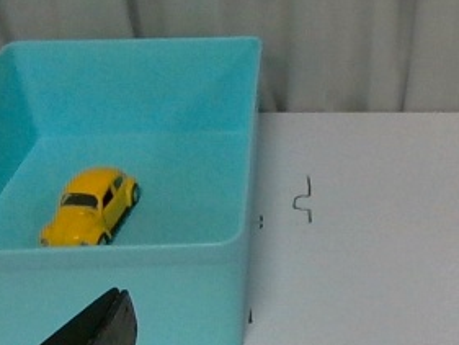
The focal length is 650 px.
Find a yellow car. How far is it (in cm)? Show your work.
Position in the image: (97, 200)
Edge pixels: (61, 197), (118, 227)
Span in the image = √((118 − 61)² + (227 − 197)²) = 64 px
Real span ≈ 4.6 cm
Distance = focal length × real span ÷ span in the image = 650 × 4.6 ÷ 64 = 46.7 cm
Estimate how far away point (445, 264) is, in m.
0.50
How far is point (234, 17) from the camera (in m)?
0.61
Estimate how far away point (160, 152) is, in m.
0.61
